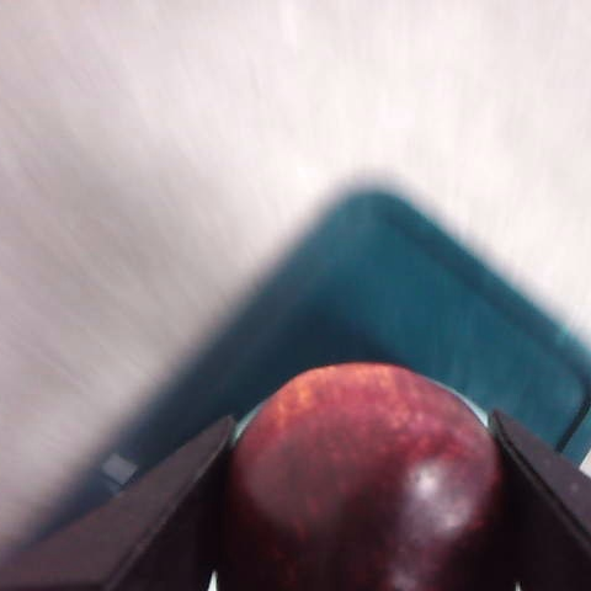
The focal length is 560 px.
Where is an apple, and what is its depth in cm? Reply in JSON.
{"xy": [365, 480], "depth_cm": 8.6}
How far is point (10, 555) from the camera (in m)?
0.22
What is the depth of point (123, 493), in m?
0.09
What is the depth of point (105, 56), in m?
0.29
